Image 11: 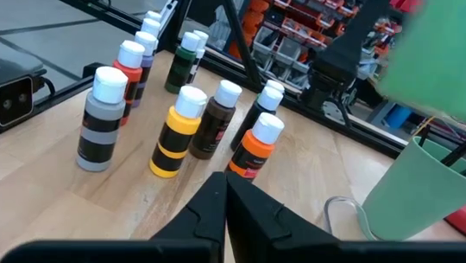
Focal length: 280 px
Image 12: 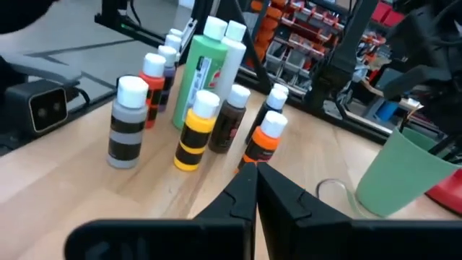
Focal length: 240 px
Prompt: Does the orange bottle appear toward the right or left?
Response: Left.

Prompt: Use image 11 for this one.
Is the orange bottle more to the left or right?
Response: Left.

